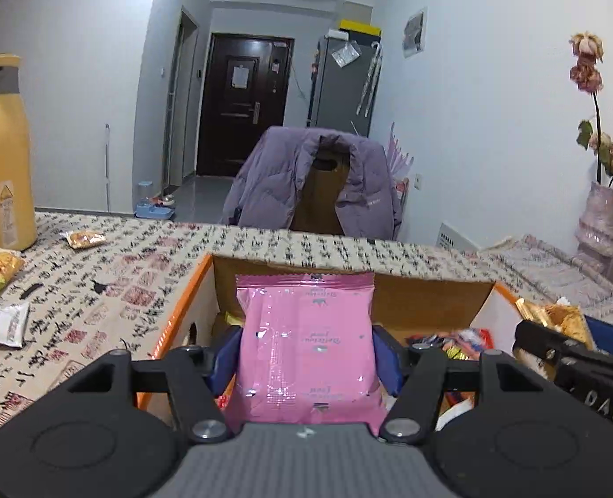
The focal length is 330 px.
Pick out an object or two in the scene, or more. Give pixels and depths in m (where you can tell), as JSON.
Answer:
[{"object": "printed tablecloth", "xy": [102, 293], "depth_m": 0.333}, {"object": "small white packet", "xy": [2, 324]}, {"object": "pink snack packet", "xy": [306, 350], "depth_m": 0.129}, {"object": "open cardboard box", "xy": [434, 295], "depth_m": 0.343}]

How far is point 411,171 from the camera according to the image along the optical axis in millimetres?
1947

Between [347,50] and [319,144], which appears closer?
[319,144]

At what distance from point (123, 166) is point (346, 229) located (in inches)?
81.58

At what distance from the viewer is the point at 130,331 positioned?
286 millimetres

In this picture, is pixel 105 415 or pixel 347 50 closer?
pixel 105 415

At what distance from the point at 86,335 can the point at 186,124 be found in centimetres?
396.6

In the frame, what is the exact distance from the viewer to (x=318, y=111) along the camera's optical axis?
2.810 meters

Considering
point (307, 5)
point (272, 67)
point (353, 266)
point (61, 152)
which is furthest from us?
point (272, 67)

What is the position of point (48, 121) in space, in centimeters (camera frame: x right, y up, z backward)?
(-218.8, 109.0, -201.8)

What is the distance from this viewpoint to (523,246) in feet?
2.402

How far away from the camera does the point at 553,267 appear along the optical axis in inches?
23.46

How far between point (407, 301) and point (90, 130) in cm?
278.0

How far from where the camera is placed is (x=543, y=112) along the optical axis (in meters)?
0.845

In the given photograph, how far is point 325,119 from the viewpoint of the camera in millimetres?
2838

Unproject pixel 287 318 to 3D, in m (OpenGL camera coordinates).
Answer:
(-0.008, -0.030, -0.140)

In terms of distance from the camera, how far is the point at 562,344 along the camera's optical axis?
0.126 meters

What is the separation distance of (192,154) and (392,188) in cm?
377.5
